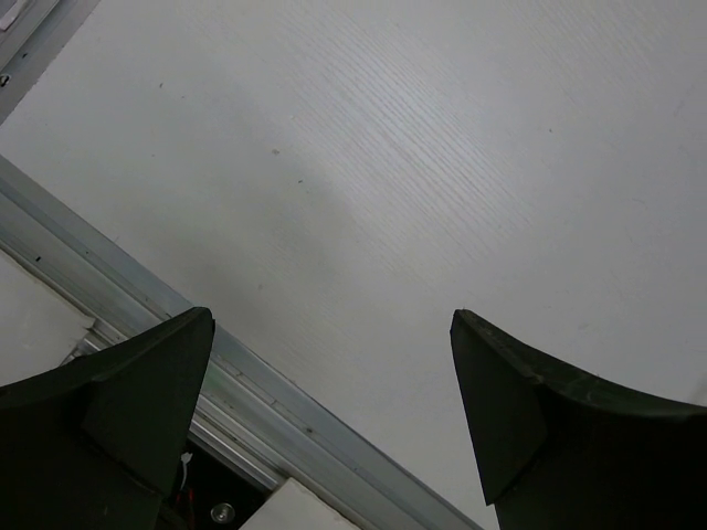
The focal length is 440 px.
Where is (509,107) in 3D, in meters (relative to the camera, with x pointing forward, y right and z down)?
(0.336, 0.128, -0.126)

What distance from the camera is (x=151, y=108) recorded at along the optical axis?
311mm

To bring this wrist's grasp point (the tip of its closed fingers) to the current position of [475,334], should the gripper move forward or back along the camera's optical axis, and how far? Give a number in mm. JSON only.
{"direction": "back", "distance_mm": 29}

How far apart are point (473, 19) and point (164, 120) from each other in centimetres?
24.0

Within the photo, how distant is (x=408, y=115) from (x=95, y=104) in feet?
0.745

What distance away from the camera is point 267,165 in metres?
0.326

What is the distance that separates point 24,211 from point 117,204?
6.9 cm

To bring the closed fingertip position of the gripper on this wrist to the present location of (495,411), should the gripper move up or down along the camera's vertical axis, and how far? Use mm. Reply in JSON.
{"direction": "down", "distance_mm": 18}

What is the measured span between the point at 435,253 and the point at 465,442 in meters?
0.176

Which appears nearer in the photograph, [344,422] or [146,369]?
[146,369]

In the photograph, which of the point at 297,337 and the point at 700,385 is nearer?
the point at 297,337

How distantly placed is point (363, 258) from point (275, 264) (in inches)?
2.76

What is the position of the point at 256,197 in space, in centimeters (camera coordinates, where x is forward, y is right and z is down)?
(33.0, -6.7, -5.5)

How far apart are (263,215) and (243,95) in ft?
0.290

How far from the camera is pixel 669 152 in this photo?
356mm

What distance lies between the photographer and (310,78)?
0.317m

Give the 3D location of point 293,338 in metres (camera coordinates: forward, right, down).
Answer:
(0.354, -0.042, 0.056)

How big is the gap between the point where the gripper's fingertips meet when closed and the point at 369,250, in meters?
0.201

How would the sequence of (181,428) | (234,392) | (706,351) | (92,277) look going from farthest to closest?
(706,351)
(234,392)
(92,277)
(181,428)

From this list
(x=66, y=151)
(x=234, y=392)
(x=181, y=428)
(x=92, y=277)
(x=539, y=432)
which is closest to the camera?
(x=539, y=432)

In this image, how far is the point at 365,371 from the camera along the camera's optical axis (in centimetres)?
36.6

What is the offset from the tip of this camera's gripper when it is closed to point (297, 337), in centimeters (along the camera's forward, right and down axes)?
(20.5, -3.3, 3.9)

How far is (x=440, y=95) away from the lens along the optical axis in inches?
12.95

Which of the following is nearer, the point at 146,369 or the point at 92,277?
the point at 146,369

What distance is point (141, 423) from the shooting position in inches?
4.02

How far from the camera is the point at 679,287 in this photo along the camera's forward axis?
0.382 meters

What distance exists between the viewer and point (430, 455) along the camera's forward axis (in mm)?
387
